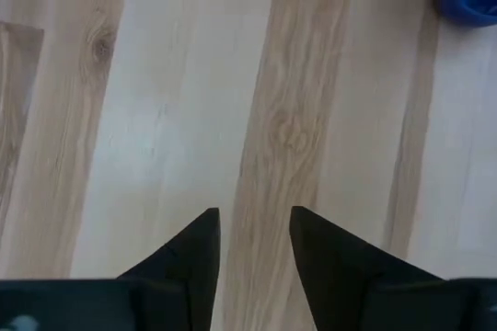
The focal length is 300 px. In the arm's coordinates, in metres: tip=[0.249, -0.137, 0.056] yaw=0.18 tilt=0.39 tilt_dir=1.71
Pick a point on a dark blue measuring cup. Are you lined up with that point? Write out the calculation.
Dark blue measuring cup: pixel (470, 14)
Spot straight below the gripper: (243, 206)
Error right in the image ≈ 0.122 m
Error up in the image ≈ 0.104 m
Image right, in the arm's axes = (cos(yaw), sin(yaw)) = (cos(0.18), sin(0.18)) = (0.984, 0.179)
Image up, in the arm's axes = (-sin(yaw), cos(yaw)) = (-0.179, 0.984)
Move = error right * image right + error up * image up = 0.122 * (0.984, 0.179) + 0.104 * (-0.179, 0.984) = (0.101, 0.124) m
Goal = tip + move = (0.249, -0.137) + (0.101, 0.124) = (0.350, -0.013) m
Distance to move = sqrt(0.101^2 + 0.124^2) = 0.160 m
Lined up (within 0.02 m)? 0.160 >= 0.02, so no
